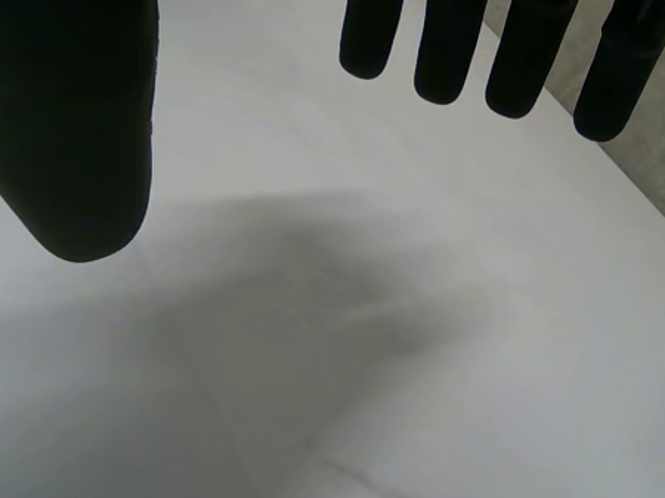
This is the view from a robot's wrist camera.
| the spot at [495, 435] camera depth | 219 mm |
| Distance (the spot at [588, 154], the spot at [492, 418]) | 402 mm |
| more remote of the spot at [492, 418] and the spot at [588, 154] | the spot at [588, 154] |
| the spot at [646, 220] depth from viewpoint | 513 mm |
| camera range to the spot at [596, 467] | 235 mm |
